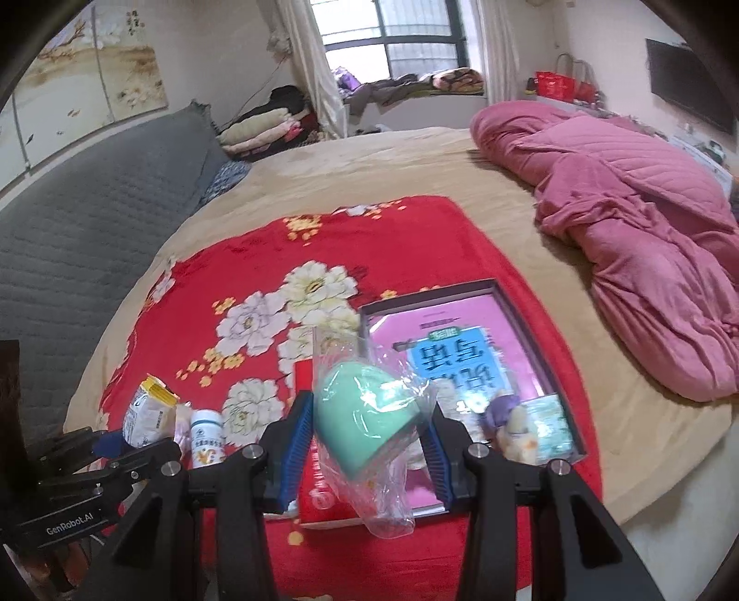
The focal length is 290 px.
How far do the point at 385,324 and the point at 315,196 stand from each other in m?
0.636

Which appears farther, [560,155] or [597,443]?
[560,155]

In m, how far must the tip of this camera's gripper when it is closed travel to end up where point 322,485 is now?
0.140

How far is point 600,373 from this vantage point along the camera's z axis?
0.991 feet

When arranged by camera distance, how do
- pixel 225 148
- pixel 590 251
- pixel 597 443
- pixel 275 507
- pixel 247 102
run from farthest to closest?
pixel 247 102 → pixel 225 148 → pixel 590 251 → pixel 597 443 → pixel 275 507

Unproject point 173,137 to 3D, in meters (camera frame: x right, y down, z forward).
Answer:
(-1.017, -0.977, 0.983)

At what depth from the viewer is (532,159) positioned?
0.624 metres

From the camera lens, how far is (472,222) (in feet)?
1.959

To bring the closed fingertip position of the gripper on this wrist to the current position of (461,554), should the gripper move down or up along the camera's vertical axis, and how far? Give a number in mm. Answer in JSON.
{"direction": "down", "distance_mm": 200}

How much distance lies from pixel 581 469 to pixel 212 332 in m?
0.635

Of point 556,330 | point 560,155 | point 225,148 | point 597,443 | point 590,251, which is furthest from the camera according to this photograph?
point 225,148

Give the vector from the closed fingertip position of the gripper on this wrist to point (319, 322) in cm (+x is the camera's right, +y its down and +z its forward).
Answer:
(-8.0, -3.7, 33.5)

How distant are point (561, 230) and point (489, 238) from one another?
16.8 centimetres

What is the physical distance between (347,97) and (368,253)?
256.6 cm

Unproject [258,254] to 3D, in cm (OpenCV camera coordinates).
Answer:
(-26.3, -16.8, 64.2)

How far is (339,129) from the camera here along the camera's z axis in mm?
1958

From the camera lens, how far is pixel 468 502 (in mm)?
63

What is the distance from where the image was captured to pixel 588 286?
16.29 inches

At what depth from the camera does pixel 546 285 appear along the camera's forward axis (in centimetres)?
43.9

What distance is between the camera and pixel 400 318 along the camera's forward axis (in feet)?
1.414

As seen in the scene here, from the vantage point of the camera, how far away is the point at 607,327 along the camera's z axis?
345 mm

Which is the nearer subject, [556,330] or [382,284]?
[556,330]

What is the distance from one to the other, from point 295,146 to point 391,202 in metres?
1.366

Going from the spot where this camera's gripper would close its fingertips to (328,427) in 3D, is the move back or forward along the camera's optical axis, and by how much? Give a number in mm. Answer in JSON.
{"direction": "back", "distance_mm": 33}

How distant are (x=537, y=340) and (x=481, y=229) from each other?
1.161 ft

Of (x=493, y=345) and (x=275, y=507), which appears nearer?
(x=275, y=507)

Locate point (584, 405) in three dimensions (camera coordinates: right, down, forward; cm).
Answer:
(27.7, 10.5, 27.2)
